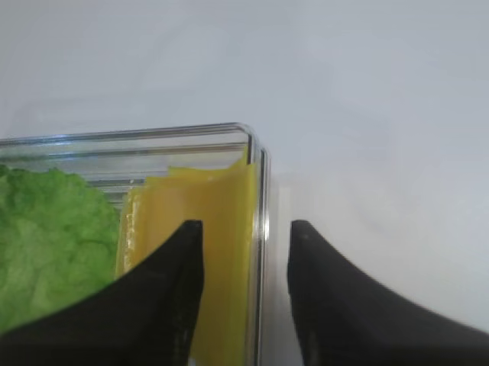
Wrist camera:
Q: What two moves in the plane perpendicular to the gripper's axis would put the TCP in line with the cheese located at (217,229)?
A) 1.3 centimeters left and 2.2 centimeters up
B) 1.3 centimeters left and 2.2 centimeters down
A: B
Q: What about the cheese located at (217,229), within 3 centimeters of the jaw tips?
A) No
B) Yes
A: A
